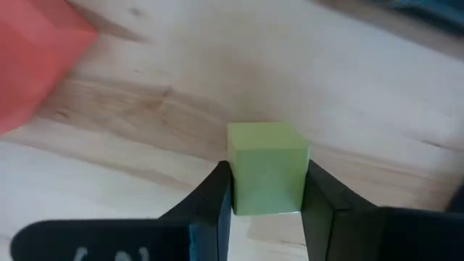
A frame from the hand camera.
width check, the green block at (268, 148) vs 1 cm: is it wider Yes.
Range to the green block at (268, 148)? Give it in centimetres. 8.4
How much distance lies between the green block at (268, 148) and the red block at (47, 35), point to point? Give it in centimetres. 10.1
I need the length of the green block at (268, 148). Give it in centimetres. 4.1
